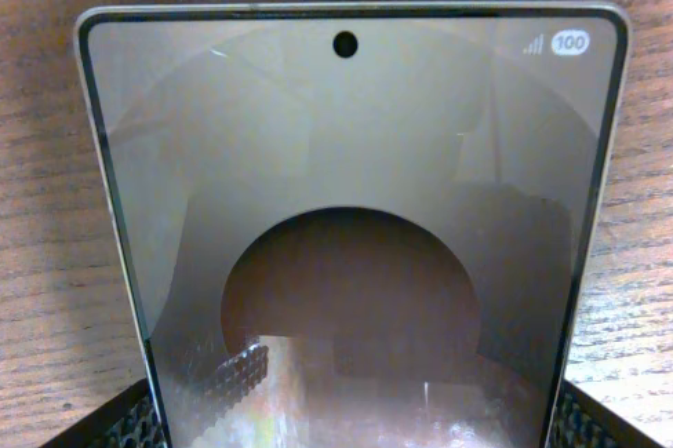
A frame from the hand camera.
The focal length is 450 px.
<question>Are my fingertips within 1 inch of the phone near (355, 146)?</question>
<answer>No.</answer>
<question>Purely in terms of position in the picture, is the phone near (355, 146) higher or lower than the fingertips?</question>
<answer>Higher.</answer>
